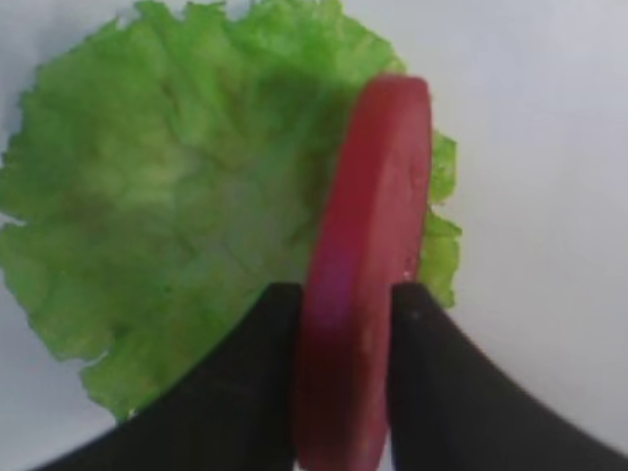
(1) Tell me the up/down offset of the lettuce located at x=194, y=200 relative to the end effector's line of sight in the wrist image. Report lengths in centimetres.
Solution: Up 0.3 cm.
(2) Please estimate how far the lettuce located at x=194, y=200 lies ahead of the gripper tips along its pointing axis. Report lengths in centimetres.
Solution: 7.6 cm.
(3) If the gripper were to line up with the lettuce located at x=194, y=200, would it shift left or right?
Solution: Left.
